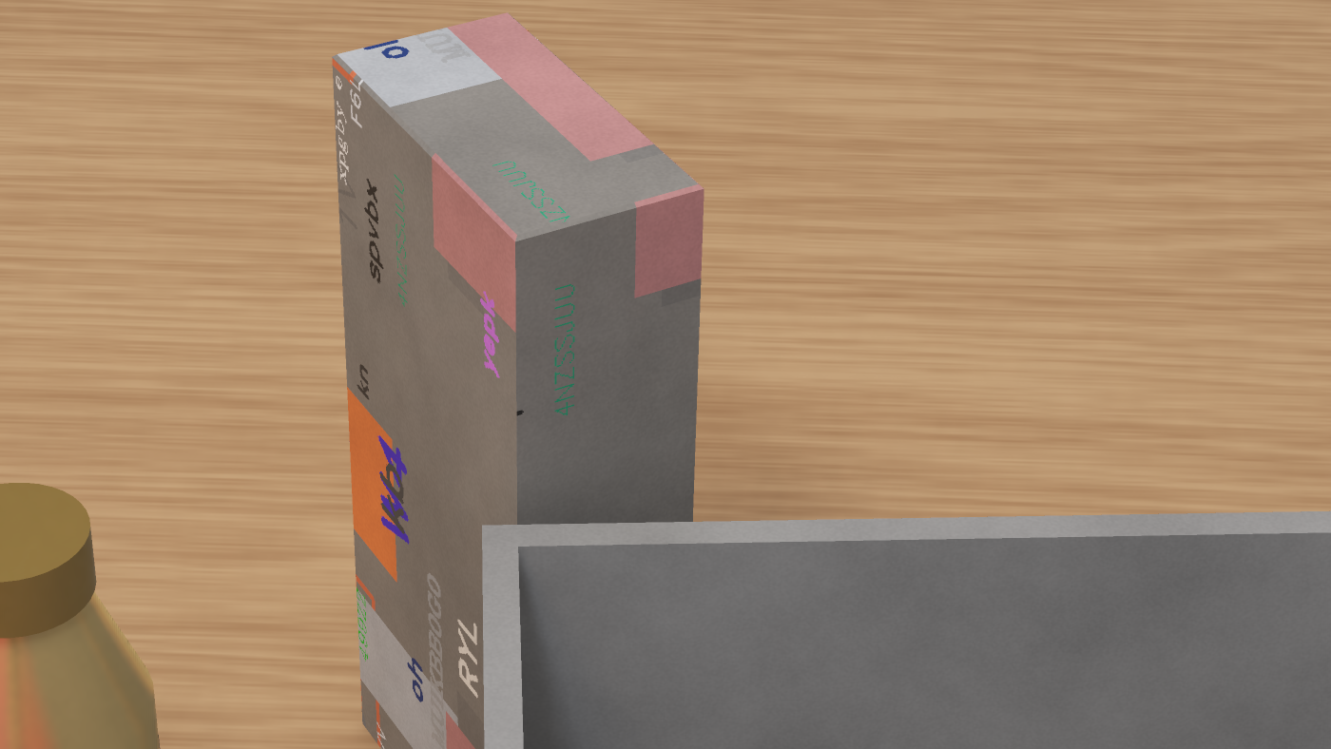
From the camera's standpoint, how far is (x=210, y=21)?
3.302 ft

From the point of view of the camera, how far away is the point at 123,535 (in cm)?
77.6

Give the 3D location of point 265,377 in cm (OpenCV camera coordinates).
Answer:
(-11.0, 0.1, 83.6)

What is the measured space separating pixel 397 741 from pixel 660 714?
110mm

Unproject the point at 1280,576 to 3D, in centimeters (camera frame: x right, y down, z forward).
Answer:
(12.1, 4.0, 59.6)

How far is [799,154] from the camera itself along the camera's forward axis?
0.943m

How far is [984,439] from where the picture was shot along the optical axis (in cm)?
81.9

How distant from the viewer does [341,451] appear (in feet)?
2.653

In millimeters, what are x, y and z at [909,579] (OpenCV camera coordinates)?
(48, 40, 591)

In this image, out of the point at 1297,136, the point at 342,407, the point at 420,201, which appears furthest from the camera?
the point at 1297,136

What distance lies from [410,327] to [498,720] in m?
0.109

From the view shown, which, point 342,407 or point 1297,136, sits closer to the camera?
point 342,407

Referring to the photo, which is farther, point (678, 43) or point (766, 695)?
point (678, 43)

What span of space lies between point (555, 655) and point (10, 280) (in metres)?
0.334

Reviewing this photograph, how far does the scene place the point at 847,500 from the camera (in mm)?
795

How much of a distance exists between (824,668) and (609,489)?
5.6cm

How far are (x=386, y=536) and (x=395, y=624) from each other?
23 millimetres

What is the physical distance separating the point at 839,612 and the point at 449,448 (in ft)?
0.287

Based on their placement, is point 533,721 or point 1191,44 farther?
point 1191,44

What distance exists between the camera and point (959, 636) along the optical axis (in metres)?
0.600

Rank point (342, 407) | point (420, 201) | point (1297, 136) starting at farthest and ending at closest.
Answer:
point (1297, 136) > point (342, 407) > point (420, 201)

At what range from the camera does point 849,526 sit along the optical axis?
1.930 feet

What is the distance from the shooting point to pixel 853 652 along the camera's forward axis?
1.970ft
